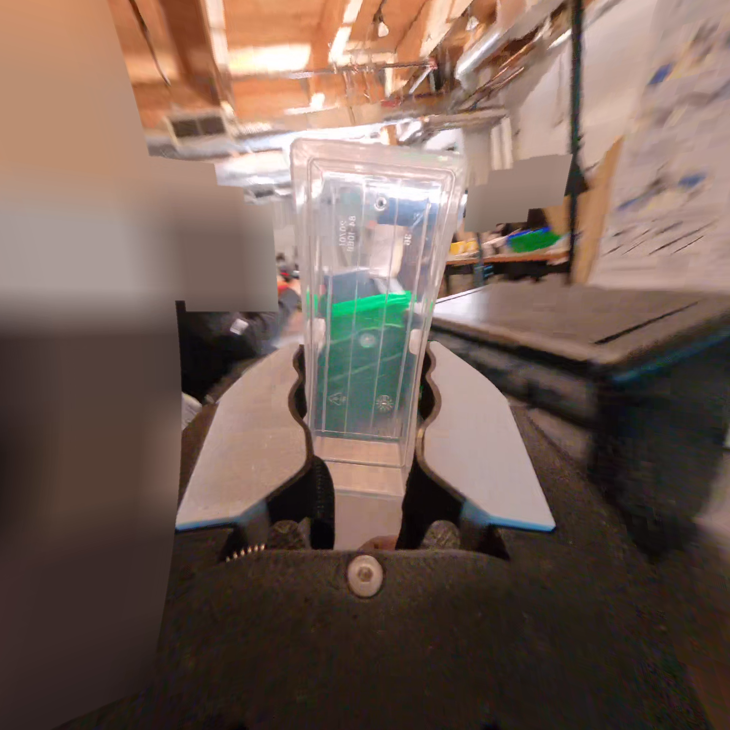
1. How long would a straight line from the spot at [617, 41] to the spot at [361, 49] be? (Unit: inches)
About 121.4 inches.
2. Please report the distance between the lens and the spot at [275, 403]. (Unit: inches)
About 3.6 inches.
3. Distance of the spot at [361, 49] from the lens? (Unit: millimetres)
About 4129 millimetres.
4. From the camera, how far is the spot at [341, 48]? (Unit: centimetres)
About 342.2 centimetres.
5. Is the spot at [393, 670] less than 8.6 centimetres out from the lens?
Yes.
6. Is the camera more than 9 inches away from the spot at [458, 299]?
Yes.
